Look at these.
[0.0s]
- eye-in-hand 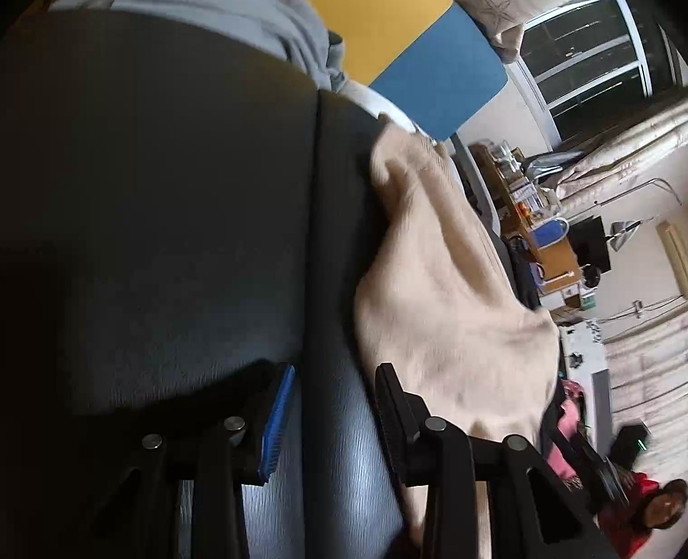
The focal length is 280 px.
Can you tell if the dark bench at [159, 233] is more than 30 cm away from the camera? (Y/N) N
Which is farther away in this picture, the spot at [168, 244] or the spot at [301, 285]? The spot at [301, 285]
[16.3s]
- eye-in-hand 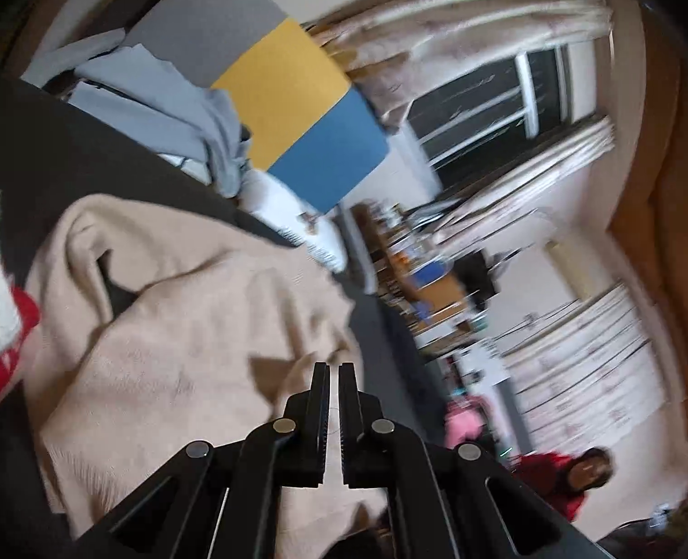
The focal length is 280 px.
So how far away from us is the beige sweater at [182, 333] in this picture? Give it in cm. 25.6 cm
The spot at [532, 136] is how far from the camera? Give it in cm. 154.3 cm
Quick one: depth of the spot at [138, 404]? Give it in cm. 17.6 cm
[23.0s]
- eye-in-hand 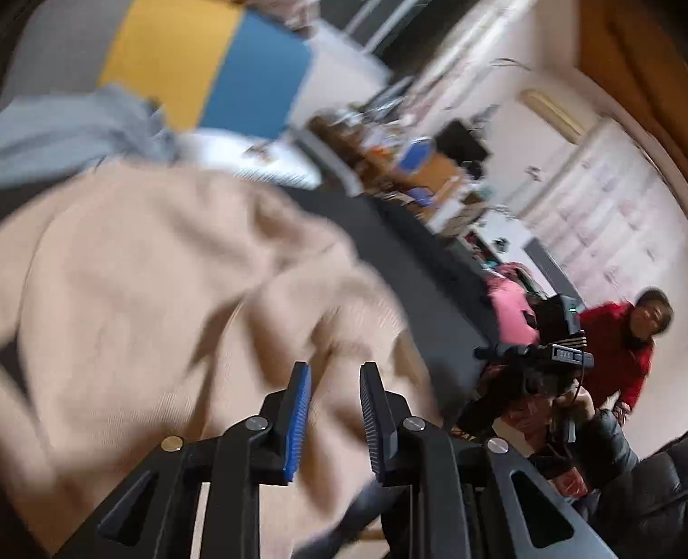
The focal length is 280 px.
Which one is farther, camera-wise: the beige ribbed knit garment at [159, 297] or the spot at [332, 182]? The spot at [332, 182]
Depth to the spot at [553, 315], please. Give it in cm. 30.0 cm
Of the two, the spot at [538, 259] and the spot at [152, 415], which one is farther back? The spot at [538, 259]
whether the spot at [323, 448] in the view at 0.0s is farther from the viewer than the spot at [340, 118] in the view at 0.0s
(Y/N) N
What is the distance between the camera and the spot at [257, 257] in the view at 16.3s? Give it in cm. 43.7 cm
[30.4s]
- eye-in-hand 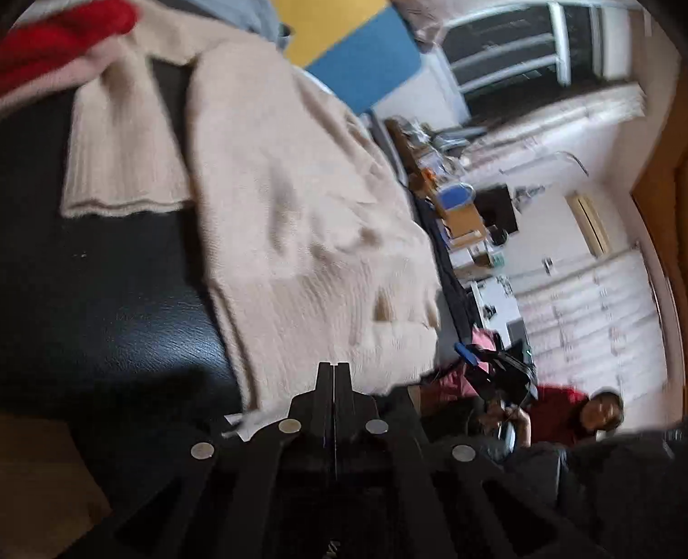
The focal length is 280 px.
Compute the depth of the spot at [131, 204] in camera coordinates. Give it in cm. 11.6 cm
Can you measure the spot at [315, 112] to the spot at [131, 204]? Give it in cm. 33.7 cm
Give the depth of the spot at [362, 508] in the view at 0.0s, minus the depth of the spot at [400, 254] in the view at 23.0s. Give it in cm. -54.3 cm
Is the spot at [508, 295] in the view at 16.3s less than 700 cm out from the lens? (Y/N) Y
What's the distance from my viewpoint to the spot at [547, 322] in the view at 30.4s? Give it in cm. 254.0 cm
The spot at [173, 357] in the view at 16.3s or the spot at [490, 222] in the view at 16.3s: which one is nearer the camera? The spot at [173, 357] in the view at 16.3s
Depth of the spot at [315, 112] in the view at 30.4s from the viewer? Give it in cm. 36.9 cm
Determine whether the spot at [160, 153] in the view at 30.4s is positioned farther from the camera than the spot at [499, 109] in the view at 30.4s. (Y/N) N
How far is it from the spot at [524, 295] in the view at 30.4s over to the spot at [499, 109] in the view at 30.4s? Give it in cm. 209.5 cm
